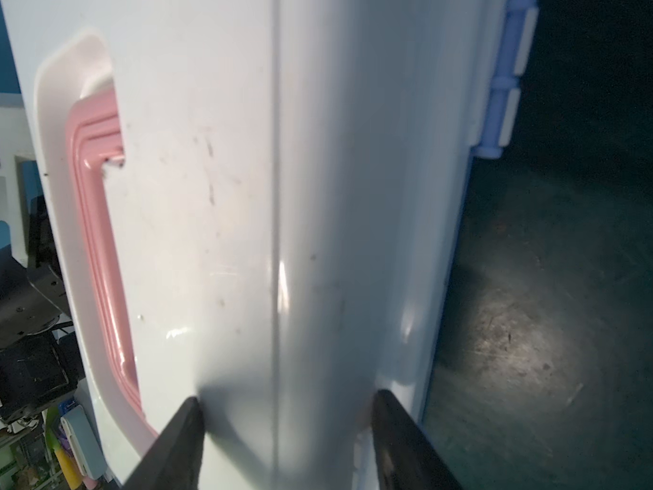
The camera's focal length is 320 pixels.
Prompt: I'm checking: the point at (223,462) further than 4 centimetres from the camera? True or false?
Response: true

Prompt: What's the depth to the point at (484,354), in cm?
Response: approx. 17.3 centimetres

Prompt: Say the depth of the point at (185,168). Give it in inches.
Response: approx. 2.4 inches

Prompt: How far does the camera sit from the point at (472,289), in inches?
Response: approx. 6.6 inches

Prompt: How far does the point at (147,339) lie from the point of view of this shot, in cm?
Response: approx. 9.8 centimetres

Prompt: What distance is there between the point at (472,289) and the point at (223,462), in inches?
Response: approx. 5.2 inches

